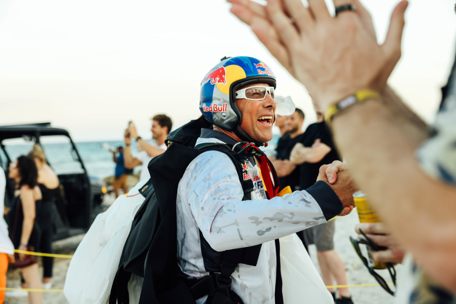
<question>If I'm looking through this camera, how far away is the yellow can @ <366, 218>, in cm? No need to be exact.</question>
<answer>76 centimetres</answer>
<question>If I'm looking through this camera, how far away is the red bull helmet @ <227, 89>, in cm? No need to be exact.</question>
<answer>128 centimetres</answer>
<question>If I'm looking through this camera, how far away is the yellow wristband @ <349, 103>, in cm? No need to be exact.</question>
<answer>53 centimetres</answer>
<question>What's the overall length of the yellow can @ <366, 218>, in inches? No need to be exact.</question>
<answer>6 inches</answer>
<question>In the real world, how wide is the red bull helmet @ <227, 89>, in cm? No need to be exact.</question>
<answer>25 centimetres</answer>
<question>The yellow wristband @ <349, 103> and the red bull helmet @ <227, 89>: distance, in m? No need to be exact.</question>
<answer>0.78 metres</answer>
